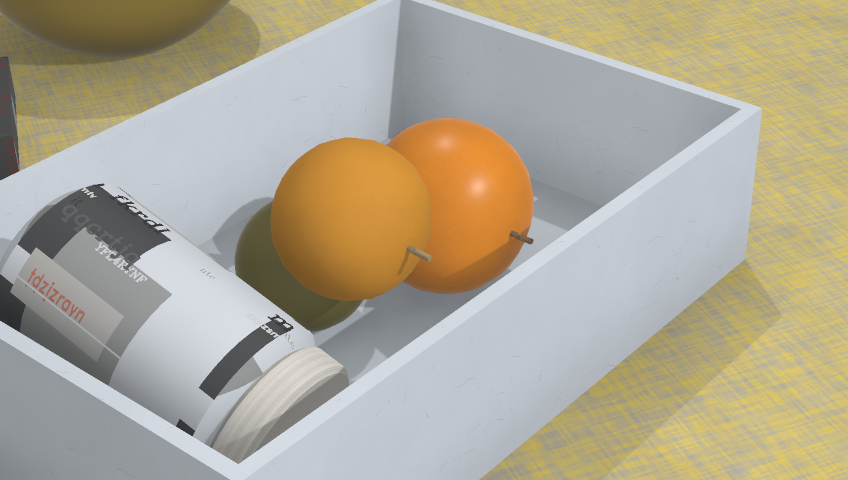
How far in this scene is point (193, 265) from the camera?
0.529 metres

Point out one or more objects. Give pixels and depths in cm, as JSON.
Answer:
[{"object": "jar", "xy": [162, 322], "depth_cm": 51.1}]

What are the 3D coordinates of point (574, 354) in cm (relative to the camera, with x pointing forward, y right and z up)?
(58.0, 5.7, -4.3)

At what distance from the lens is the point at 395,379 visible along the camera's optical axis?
490 millimetres

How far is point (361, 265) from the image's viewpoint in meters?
0.546

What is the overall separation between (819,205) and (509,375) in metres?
0.235

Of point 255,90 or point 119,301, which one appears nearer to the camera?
point 119,301

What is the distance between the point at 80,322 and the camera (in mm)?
518

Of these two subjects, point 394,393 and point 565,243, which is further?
point 565,243

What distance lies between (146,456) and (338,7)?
48.6 cm

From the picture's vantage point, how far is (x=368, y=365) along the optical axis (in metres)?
0.609

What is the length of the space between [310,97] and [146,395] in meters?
0.238

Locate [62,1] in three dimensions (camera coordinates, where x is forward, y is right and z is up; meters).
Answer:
(0.795, -0.188, 0.124)

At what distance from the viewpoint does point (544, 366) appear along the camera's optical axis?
0.565 m

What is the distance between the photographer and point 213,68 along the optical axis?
0.846m

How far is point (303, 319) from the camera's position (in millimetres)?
604

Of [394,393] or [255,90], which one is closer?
[394,393]

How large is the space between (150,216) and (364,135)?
22.1 cm
